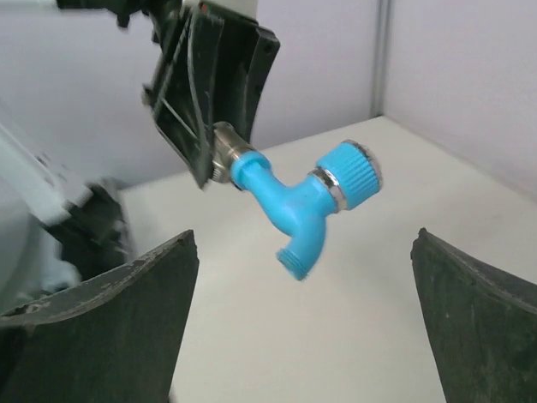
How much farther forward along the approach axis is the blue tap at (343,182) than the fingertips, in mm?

56 millimeters

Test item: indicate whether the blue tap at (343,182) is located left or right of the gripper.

right

